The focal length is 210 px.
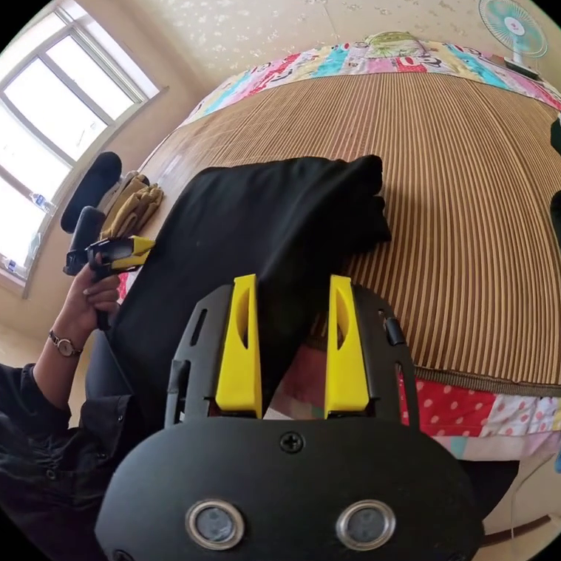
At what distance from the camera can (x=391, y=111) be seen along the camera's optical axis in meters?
0.291

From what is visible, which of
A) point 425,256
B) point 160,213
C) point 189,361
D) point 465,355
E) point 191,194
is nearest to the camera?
point 189,361

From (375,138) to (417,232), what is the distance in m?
0.203

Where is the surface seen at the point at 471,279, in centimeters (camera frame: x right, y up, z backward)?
(18.3, 0.2, -14.7)

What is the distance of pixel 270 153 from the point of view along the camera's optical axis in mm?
358

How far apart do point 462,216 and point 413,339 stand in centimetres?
15.4

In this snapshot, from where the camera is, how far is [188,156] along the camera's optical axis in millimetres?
582

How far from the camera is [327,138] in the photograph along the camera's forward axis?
1.069ft

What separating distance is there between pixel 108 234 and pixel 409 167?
0.687m

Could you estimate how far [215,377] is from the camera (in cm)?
6.8

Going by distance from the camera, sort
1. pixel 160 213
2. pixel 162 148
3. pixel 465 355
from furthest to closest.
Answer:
pixel 162 148 → pixel 160 213 → pixel 465 355

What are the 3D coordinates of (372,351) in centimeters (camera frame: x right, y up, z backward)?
(3.5, -2.8, -7.3)

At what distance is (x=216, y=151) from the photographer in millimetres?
488

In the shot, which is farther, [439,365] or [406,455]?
[439,365]

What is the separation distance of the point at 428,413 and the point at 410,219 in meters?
0.196

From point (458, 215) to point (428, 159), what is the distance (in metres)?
0.106

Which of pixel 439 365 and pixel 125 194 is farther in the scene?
pixel 125 194

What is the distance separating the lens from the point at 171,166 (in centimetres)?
62.6

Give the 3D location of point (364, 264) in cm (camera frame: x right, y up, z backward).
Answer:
(8.5, 1.7, -20.1)

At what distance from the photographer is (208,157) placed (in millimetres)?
493

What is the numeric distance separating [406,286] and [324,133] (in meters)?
0.335

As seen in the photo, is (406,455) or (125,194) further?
(125,194)

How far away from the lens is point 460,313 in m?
0.142
